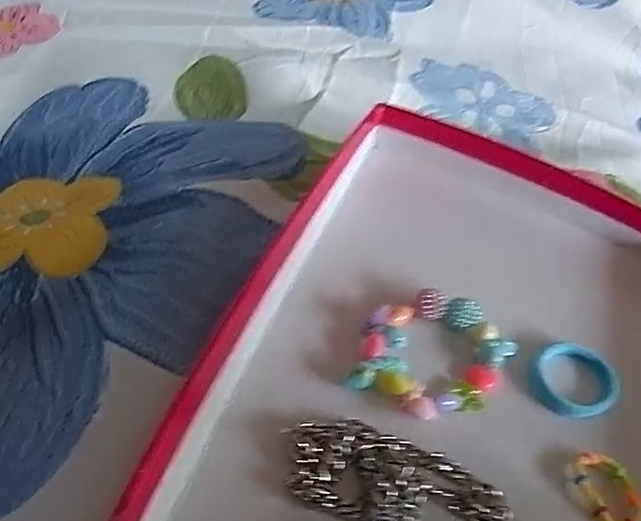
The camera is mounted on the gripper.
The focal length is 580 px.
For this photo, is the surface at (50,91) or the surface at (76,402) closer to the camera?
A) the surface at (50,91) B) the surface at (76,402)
B)
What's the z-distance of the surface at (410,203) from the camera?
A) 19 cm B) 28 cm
B)
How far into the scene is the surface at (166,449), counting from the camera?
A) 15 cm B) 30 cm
A)
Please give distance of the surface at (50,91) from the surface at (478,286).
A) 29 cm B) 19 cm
A)
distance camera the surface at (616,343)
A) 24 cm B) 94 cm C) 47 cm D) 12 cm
A)
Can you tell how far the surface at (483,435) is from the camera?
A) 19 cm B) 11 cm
A)
